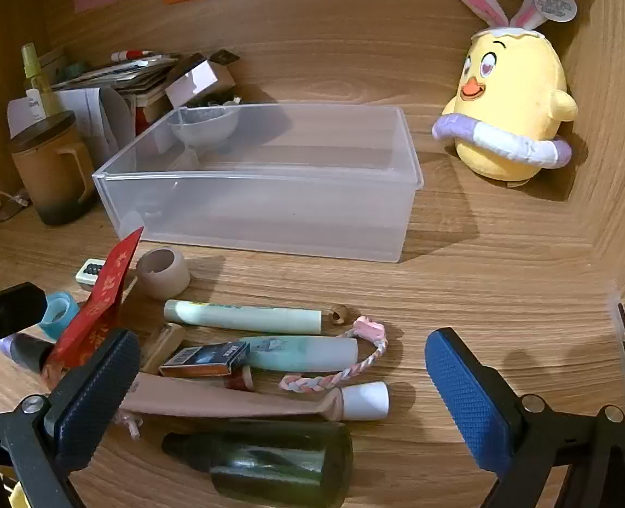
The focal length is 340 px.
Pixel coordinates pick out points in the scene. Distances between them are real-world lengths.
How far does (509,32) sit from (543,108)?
9.1 cm

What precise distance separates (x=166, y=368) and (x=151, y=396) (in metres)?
0.029

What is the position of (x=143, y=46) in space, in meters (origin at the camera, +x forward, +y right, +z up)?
(0.397, -0.253, 0.317)

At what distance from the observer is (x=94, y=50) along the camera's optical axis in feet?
1.301

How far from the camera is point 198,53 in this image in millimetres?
378

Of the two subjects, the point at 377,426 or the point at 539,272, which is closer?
the point at 377,426

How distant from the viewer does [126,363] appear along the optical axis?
3.50 inches

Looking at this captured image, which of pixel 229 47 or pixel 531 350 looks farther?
pixel 229 47

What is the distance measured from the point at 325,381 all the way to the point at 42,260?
314 millimetres

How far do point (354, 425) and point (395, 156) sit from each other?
0.835ft

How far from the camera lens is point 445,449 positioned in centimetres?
15.0

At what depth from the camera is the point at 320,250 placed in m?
0.262

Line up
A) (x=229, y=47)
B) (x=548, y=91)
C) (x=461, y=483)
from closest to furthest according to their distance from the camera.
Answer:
1. (x=461, y=483)
2. (x=548, y=91)
3. (x=229, y=47)

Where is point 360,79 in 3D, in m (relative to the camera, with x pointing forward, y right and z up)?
(0.412, 0.069, 0.235)

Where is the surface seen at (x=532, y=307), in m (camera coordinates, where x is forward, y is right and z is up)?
(0.216, 0.169, -0.042)

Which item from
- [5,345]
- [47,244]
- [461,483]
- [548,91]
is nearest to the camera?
[461,483]

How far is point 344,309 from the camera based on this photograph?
0.222 metres

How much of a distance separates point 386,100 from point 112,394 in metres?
0.459

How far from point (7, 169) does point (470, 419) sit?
0.619 meters

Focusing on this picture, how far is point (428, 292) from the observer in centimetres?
23.6

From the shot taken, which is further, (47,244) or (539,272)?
(47,244)

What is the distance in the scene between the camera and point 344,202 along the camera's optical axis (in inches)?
8.88

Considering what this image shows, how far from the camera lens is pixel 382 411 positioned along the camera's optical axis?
15.6 centimetres
